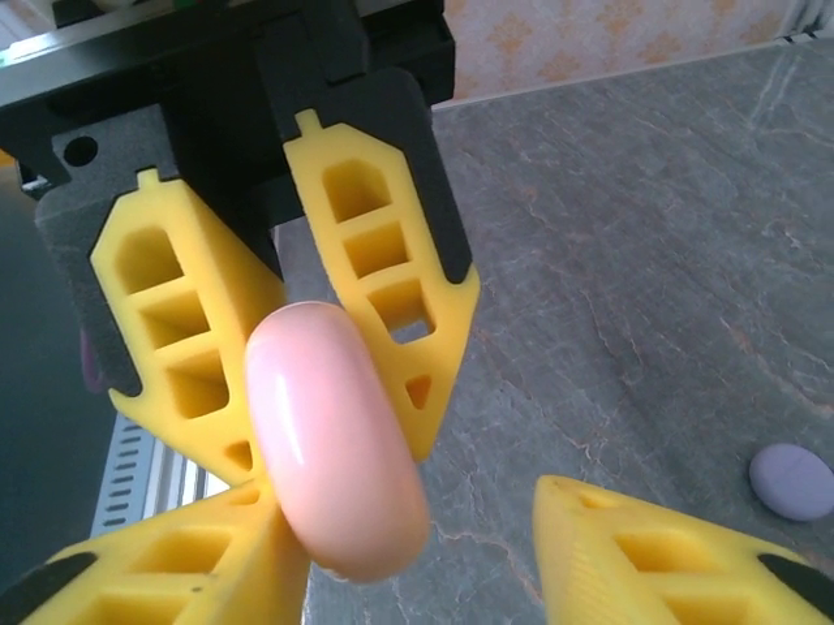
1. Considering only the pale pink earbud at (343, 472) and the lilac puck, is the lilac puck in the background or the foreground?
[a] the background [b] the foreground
a
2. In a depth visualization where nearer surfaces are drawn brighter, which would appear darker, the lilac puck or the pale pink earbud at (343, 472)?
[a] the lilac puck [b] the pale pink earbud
a
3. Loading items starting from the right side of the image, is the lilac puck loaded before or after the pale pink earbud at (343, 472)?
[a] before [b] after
a
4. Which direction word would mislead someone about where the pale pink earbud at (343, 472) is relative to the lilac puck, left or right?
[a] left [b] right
b
